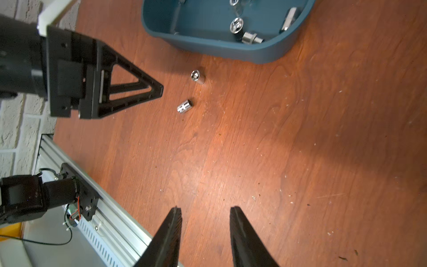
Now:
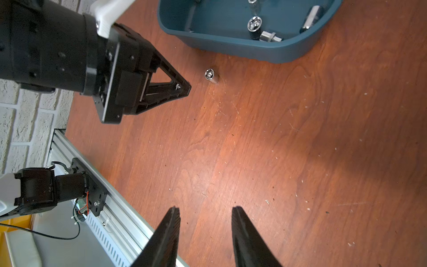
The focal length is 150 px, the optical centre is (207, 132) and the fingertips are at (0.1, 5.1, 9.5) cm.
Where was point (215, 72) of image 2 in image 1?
[201, 73]
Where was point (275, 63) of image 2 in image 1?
[257, 64]
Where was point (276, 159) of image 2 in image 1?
[261, 156]
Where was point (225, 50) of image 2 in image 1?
[210, 51]
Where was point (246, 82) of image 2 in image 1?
[231, 82]
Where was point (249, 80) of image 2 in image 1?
[234, 80]
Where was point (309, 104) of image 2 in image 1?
[290, 102]
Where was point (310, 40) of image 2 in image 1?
[288, 41]
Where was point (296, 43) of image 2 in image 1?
[275, 44]
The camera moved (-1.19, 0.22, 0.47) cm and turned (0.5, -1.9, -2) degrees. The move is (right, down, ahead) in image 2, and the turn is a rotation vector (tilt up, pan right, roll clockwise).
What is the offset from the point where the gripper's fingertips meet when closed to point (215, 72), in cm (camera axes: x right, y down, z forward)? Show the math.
Same point in image 1: (201, 73)
Lens distortion: small
With the camera's turn undone = (201, 73) rotated by (-0.5, 1.9, 2) degrees = (208, 74)
Shift in x = 208 - 215 = -7 px, too small to triangulate
Depth ≈ 23.9 cm
Right of the camera ≈ 1.2 cm
Down from the camera ≈ -8.8 cm
From the fingertips = (right, down, depth) - fingertips = (1.2, -8.8, 23.9) - (0.1, 5.1, 9.5) = (1.1, -13.9, 14.4) cm
Would the fingertips close on that exact spot? no
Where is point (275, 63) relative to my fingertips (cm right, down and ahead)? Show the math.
Same point in image 1: (257, 64)
Lens distortion: small
With the camera's turn undone = (257, 64) rotated by (-0.5, 1.9, 2) degrees = (265, 67)
Shift in x = 265 - 275 = -10 px
Pixels from centre = 265 - 207 = 58 px
Depth = (focal length · move right - pixels from centre · move ahead) / shift = (150 · (-1.19) - 58 · 0.47) / (-10) = (-178.5 - 27.26) / (-10) = -205.76 / (-10) = 20.6 cm
Right of the camera ≈ 9.3 cm
Down from the camera ≈ -8.7 cm
From the fingertips = (right, down, depth) - fingertips = (9.3, -8.7, 20.6) - (0.1, 5.1, 9.5) = (9.2, -13.8, 11.1) cm
Would the fingertips close on that exact spot? no
